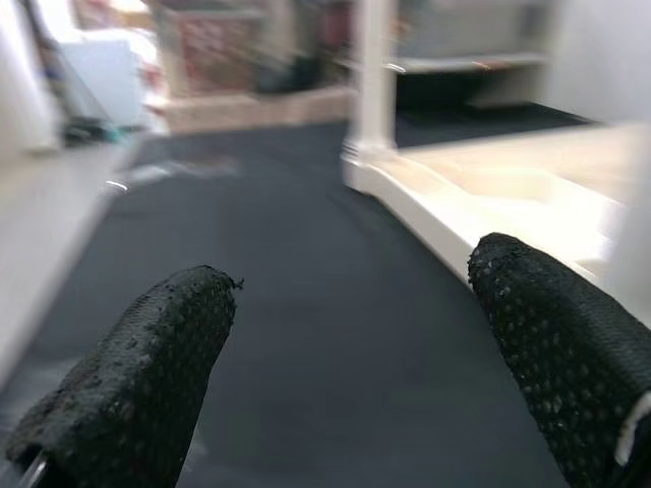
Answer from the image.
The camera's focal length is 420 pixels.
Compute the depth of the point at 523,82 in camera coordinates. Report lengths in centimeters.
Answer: 88.2 cm, roughly.
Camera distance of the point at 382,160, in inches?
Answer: It's 19.2 in away.
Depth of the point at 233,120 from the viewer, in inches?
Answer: 42.0 in from the camera.
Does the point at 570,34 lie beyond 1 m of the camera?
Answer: no
